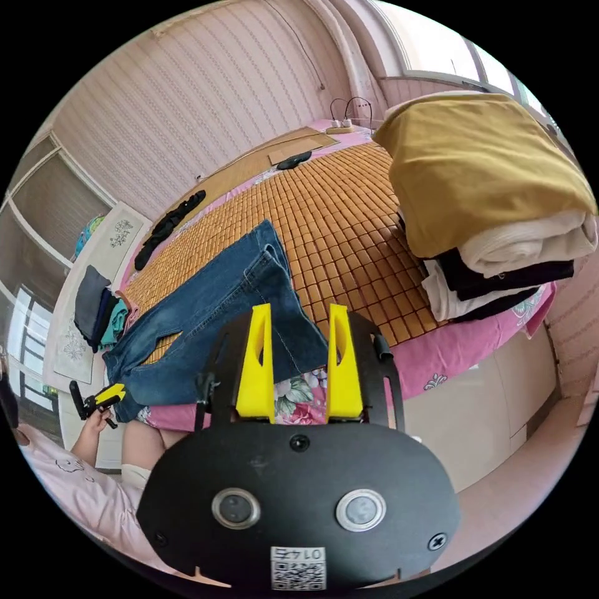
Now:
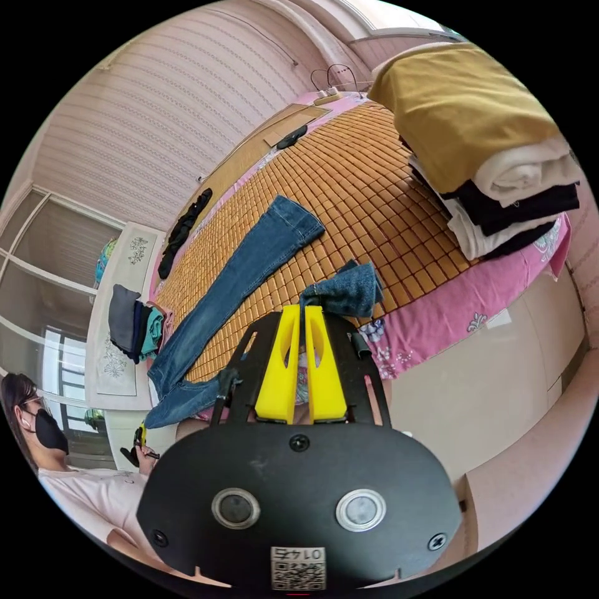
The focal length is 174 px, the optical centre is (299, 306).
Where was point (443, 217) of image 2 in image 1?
[420, 273]
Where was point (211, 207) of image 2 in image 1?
[200, 210]
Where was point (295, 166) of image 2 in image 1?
[288, 190]
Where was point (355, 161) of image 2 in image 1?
[346, 199]
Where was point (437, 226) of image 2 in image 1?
[411, 281]
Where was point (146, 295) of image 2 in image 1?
[118, 283]
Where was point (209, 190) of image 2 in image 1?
[203, 192]
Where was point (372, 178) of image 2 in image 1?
[357, 219]
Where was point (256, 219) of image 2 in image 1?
[236, 236]
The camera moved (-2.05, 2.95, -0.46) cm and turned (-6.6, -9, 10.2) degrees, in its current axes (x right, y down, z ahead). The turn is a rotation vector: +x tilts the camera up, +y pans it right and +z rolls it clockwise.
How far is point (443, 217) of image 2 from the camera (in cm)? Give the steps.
Same point in image 1: (420, 273)
Lens distortion: too large to triangulate
Estimated depth ≈ 21.9 cm
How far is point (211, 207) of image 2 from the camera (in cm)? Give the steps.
Same point in image 1: (200, 210)
Lens distortion: too large to triangulate
Estimated depth ≈ 84.9 cm
